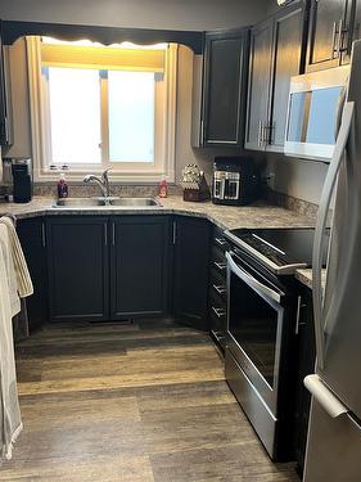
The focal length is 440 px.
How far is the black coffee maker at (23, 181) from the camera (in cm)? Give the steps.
Endpoints: (21, 159), (23, 203)
Real span ≈ 33.5 cm
Span in the image = sqrt((23 - 21)^2 + (203 - 159)^2) = 44 px
Depth = focal length * real span / span in the image = 440 * 33.5 / 44 = 335.0 cm
